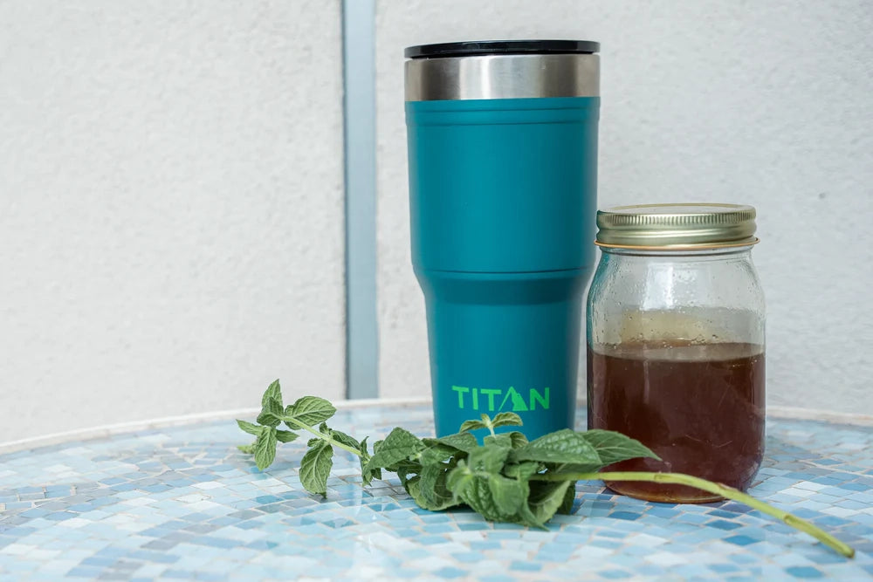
End to end, the glass mason jar at column 679, row 343 spans about 13.5 cm.
The estimated width of the teal tumbler at column 504, row 222 is 8.8 cm.
The mint stem at column 711, row 489 measures 0.4 cm across.
